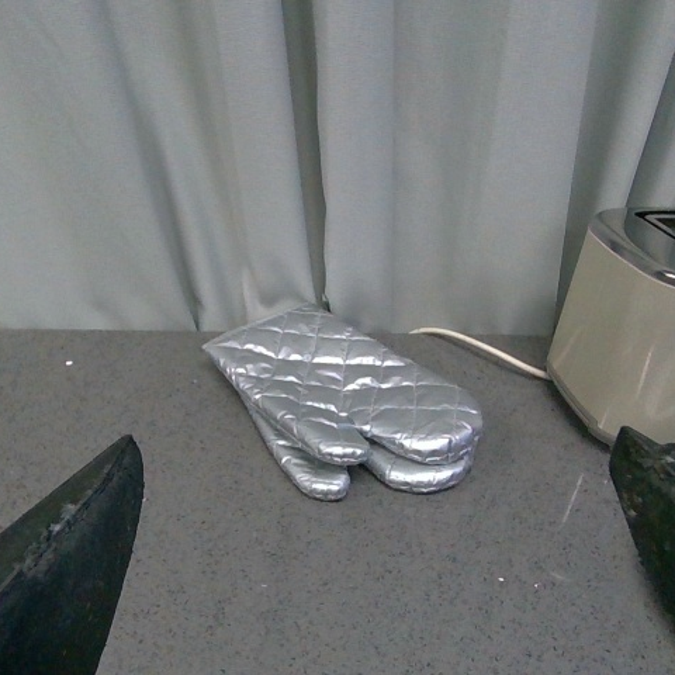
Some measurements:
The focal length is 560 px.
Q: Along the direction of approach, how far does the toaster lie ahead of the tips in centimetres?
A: about 29.9 centimetres
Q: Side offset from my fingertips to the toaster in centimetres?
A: right by 26.0 centimetres
